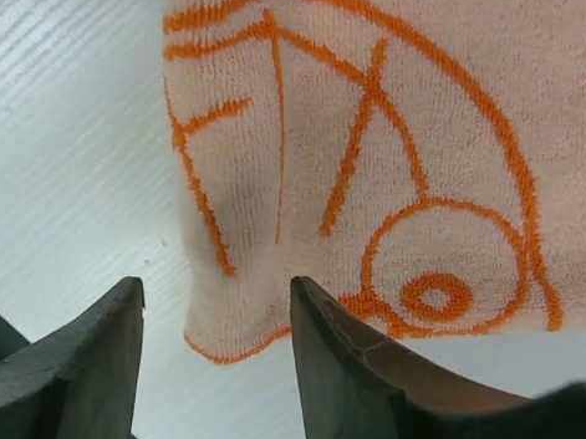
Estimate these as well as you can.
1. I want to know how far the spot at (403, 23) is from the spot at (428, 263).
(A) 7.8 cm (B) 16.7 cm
A
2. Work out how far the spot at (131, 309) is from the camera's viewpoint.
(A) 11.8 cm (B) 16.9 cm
A
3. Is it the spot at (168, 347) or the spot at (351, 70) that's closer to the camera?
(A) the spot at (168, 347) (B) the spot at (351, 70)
B
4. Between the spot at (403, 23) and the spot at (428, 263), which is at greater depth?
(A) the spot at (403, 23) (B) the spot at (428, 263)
B
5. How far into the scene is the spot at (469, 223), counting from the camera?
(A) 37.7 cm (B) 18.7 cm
B
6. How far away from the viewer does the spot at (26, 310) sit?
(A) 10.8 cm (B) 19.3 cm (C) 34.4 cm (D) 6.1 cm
B
